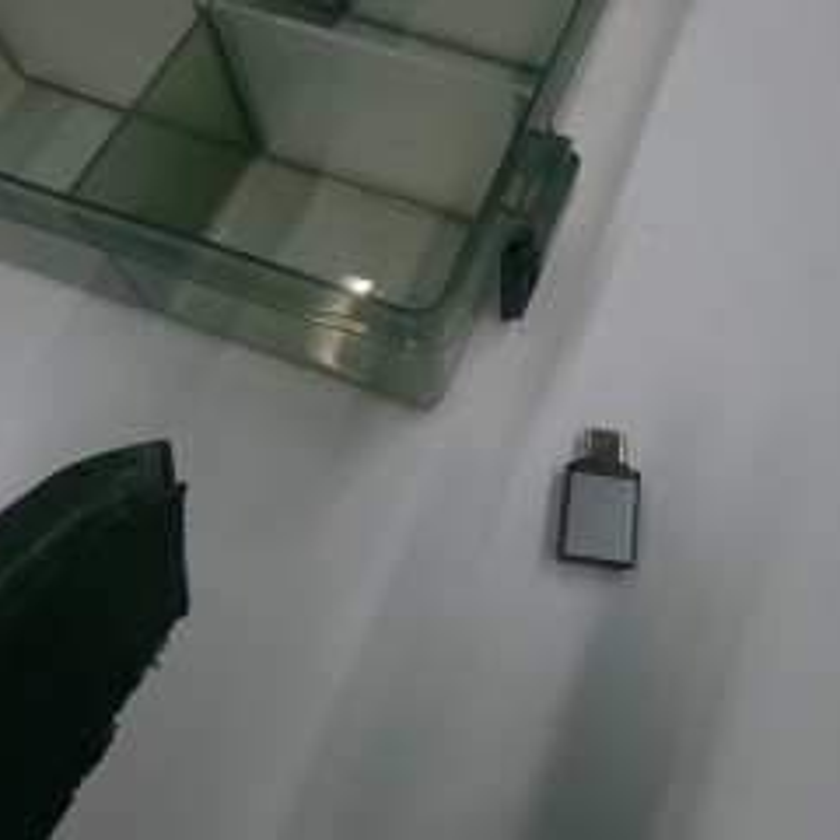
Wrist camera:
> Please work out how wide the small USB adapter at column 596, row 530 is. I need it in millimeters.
Around 14 mm across.
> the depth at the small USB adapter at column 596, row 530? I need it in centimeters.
It's about 14.4 cm away.
